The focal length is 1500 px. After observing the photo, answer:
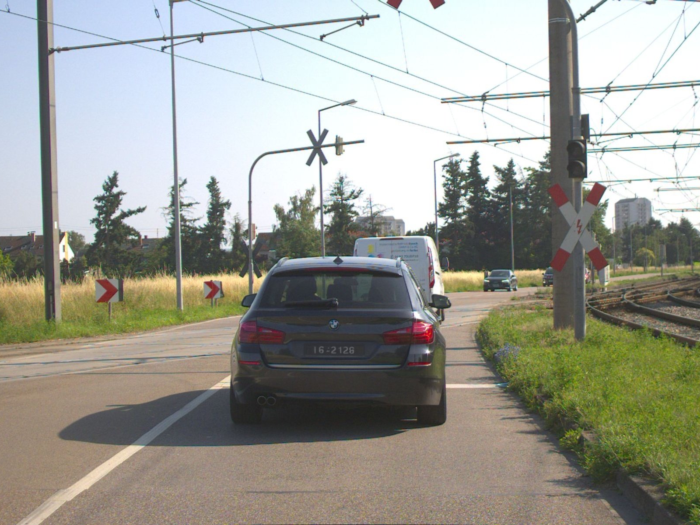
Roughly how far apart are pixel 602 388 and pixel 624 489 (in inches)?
171

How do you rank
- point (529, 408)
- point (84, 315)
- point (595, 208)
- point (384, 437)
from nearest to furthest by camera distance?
1. point (384, 437)
2. point (529, 408)
3. point (595, 208)
4. point (84, 315)

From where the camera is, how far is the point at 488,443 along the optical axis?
11.8 meters

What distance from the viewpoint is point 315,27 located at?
2829 cm

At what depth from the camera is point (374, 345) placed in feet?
38.7

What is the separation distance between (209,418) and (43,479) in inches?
149

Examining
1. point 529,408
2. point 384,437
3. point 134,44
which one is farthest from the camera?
point 134,44

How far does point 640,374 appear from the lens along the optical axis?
1486cm

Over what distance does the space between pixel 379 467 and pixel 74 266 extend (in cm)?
2091

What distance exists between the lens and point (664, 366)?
15.7 meters

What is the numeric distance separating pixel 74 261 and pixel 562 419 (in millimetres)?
19674

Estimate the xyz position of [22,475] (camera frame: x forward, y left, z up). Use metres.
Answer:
(10.09, 2.20, -1.42)

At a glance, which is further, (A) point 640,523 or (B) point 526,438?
(B) point 526,438

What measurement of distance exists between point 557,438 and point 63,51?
20.7 meters

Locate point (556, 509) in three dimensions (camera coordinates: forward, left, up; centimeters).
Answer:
(886, -122, -145)

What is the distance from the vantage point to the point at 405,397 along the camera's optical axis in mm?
11787

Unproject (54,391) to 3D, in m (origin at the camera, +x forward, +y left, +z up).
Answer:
(15.85, 3.12, -1.36)

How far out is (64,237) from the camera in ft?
101

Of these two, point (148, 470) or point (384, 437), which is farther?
point (384, 437)

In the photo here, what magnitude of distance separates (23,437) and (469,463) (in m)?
3.72

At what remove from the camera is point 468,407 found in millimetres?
14683

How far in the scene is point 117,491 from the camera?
30.9 feet

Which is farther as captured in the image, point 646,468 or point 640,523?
point 646,468
